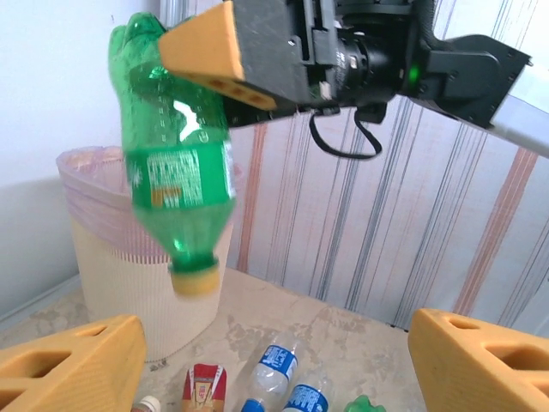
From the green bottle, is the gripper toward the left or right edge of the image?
Right.
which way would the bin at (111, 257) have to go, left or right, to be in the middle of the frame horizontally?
Right.
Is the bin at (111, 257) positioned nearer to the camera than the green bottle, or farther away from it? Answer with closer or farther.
Farther.
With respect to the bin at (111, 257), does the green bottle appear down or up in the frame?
Up.
